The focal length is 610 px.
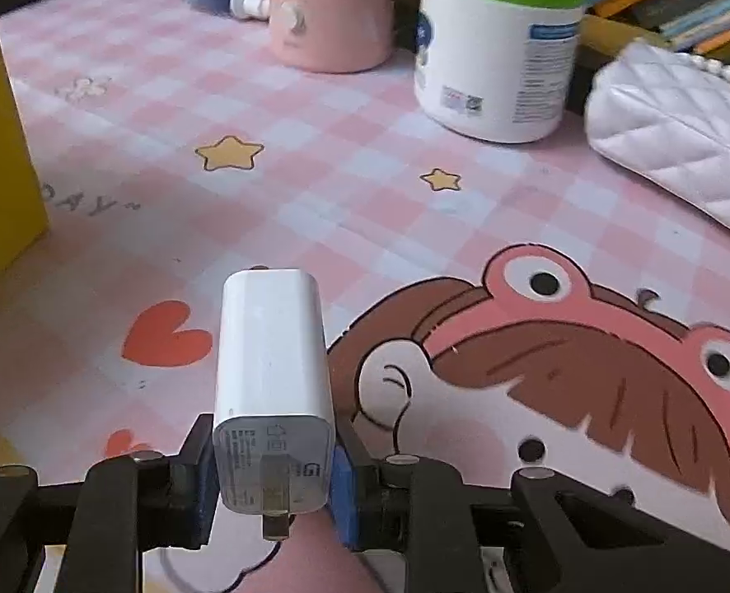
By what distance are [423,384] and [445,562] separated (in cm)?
15.4

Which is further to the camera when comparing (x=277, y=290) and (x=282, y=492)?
(x=277, y=290)

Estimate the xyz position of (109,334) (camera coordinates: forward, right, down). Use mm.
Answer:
(225, -99, 15)

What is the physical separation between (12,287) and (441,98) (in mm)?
245

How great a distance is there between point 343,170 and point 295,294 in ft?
0.578

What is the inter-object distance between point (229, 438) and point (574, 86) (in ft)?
1.084

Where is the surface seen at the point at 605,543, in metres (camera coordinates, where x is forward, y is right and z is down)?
(0.079, 0.036, 0.035)

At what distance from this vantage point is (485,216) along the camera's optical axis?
11.58 inches

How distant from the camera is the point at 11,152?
0.226 meters

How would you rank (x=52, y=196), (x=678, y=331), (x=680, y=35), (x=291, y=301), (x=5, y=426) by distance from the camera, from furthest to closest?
(x=680, y=35), (x=52, y=196), (x=678, y=331), (x=5, y=426), (x=291, y=301)

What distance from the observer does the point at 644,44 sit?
0.322m

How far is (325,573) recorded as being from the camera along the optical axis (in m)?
0.170

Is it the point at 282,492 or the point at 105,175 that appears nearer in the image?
the point at 282,492

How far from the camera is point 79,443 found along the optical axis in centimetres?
19.1

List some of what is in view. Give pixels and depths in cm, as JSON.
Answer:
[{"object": "white charger", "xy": [272, 390], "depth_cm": 12.3}, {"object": "pink mat", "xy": [333, 167], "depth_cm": 31.4}]

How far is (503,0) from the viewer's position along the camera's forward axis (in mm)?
282

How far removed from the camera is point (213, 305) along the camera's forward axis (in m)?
0.241

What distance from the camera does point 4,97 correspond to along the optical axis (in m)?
0.212
